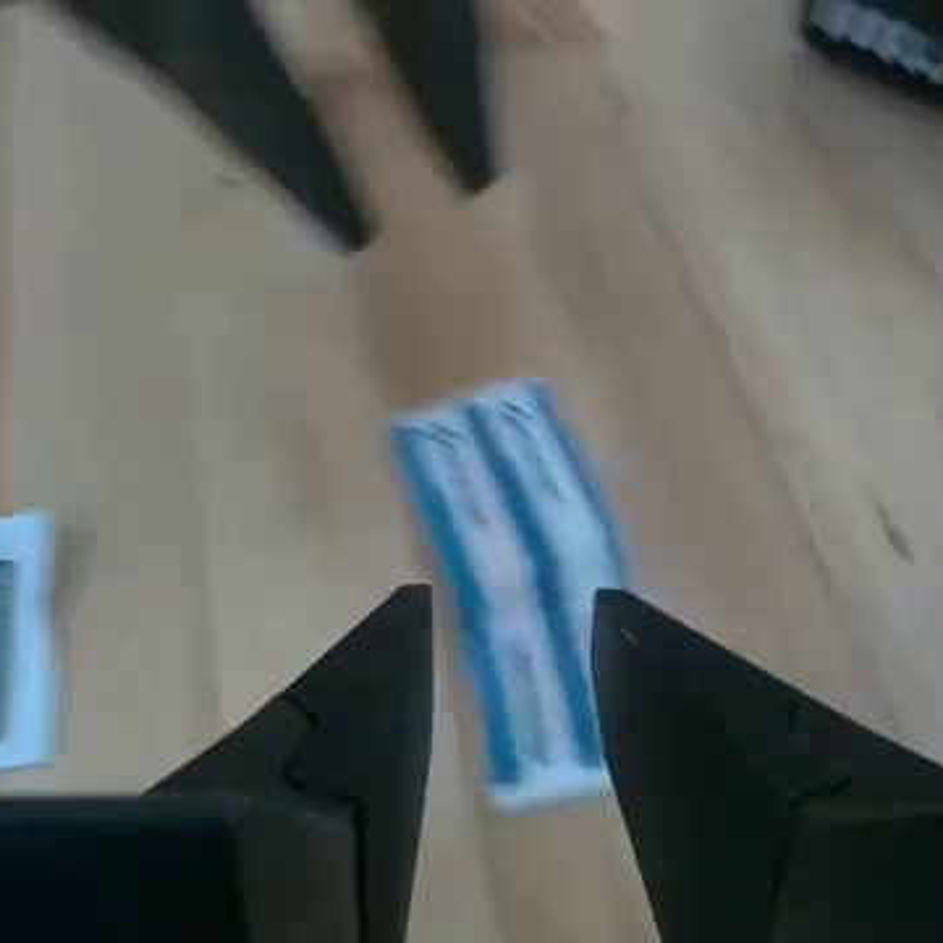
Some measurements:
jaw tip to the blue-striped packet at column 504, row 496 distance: 6.6 cm
